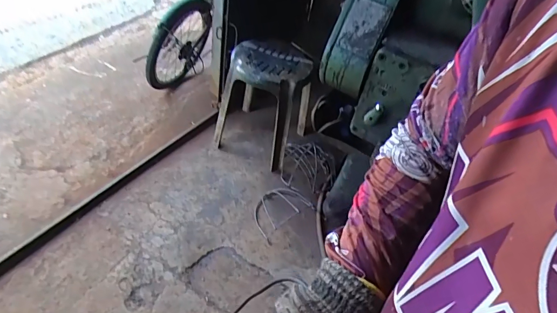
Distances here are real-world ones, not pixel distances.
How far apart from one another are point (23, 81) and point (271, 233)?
170.1 cm

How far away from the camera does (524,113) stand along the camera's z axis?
0.697 feet

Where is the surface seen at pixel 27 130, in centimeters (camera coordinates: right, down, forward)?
(-117.3, -12.2, 177.8)

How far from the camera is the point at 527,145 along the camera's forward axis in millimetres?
211

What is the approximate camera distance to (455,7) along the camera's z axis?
0.990 metres

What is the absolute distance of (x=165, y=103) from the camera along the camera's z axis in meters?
1.838

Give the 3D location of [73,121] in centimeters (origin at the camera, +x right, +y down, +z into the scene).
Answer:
(-91.3, -15.8, 169.4)

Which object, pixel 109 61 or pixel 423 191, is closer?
pixel 423 191

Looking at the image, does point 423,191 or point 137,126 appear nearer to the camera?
point 423,191

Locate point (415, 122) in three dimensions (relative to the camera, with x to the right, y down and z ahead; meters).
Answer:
(0.136, -0.034, 0.377)

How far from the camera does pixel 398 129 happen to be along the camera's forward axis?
1.309 feet

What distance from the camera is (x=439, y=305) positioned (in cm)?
24.7

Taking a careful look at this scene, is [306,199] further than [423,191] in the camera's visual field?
Yes

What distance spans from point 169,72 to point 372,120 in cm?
123.8

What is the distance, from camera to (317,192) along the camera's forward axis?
1.607 meters

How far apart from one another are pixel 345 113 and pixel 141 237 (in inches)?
34.42

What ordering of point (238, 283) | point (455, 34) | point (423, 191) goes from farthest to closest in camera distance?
point (238, 283) → point (455, 34) → point (423, 191)

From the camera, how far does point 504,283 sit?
0.693 feet

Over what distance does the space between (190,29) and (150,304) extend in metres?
1.497

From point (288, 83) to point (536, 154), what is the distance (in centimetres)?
127.4

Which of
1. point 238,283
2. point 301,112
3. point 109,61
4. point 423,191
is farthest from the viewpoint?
point 109,61

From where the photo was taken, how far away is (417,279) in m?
0.260

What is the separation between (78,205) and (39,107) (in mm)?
889
